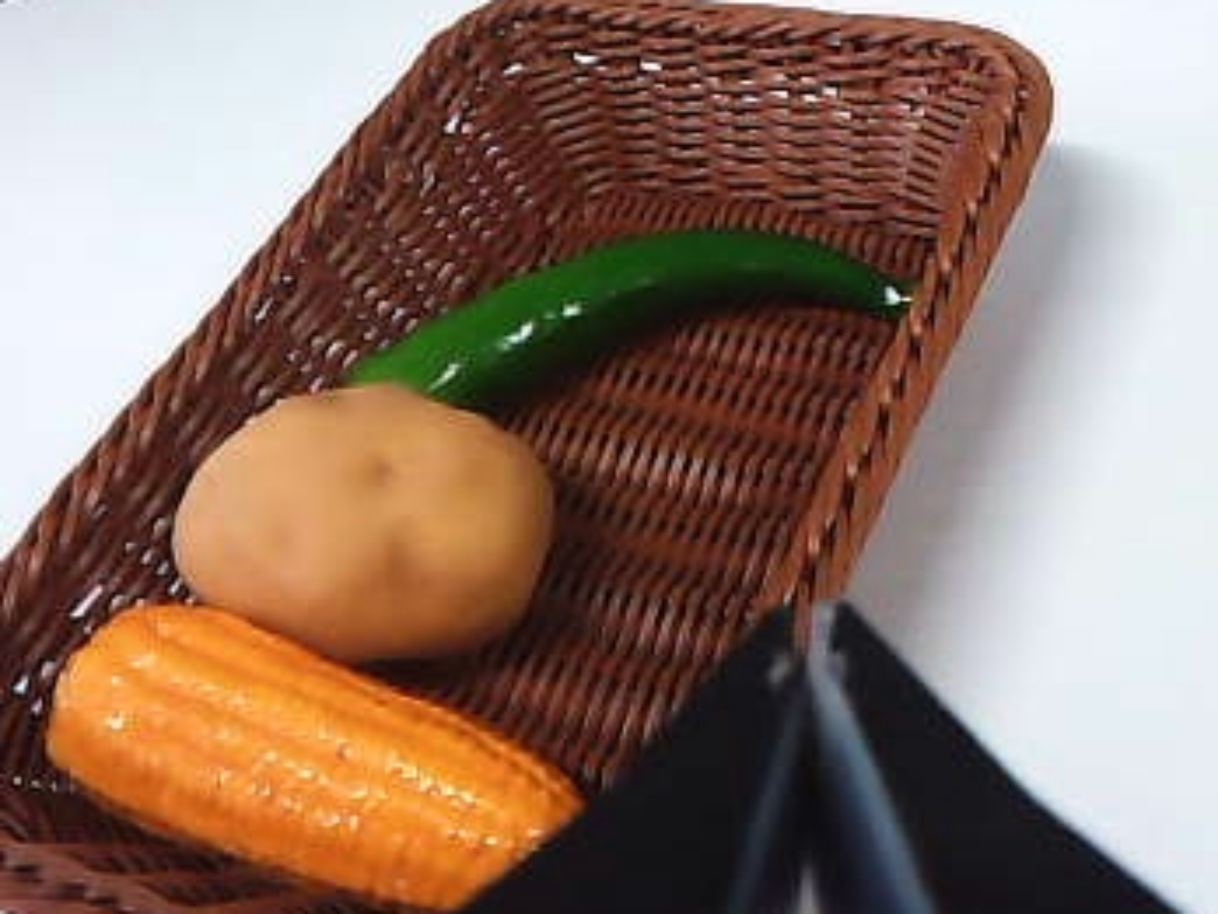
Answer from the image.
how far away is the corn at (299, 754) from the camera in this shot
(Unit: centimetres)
32.2 cm
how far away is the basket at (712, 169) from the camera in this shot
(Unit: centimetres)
48.2 cm
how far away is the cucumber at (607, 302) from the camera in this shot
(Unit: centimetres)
42.4 cm
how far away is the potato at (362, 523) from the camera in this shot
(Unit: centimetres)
34.3 cm
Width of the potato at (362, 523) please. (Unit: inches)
3.2 in
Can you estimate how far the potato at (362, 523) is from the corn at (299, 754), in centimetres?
5.0 cm
